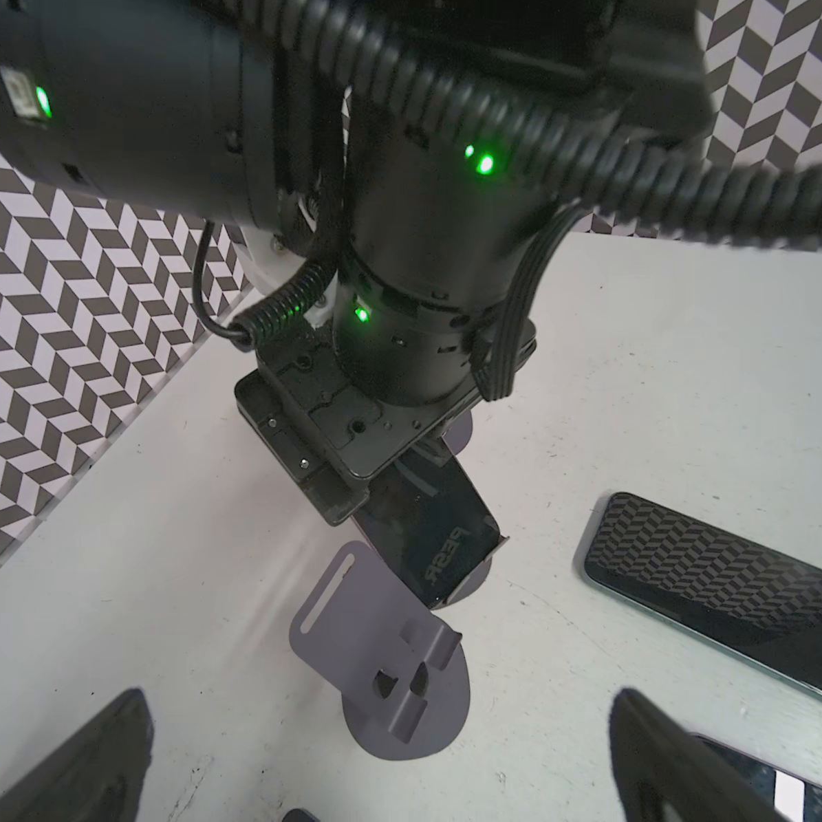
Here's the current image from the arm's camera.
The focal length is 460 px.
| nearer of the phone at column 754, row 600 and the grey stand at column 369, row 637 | grey stand |
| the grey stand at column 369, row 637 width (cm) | 6 |
